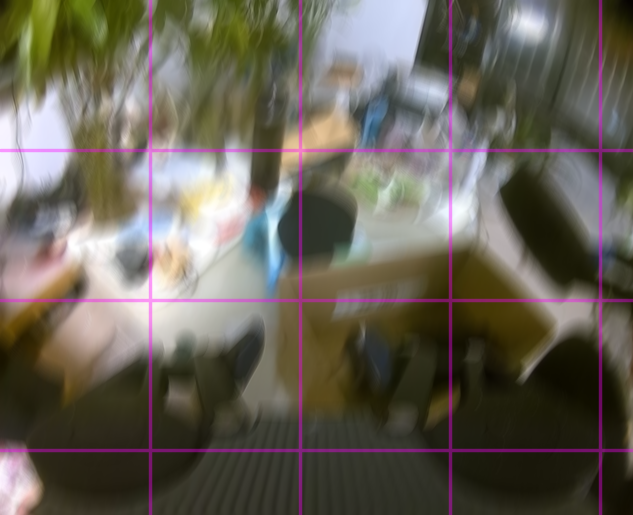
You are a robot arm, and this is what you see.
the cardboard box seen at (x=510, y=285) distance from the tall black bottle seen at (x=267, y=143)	48.5 cm
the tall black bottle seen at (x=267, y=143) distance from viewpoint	53.8 cm
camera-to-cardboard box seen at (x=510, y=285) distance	29.3 cm
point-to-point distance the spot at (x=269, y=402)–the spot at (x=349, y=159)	64.7 cm
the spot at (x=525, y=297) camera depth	27.4 cm
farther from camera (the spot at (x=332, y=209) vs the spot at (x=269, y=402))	the spot at (x=332, y=209)
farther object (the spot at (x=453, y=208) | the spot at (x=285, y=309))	the spot at (x=453, y=208)
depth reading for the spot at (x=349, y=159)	76.6 cm
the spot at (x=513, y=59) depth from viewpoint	140.8 cm
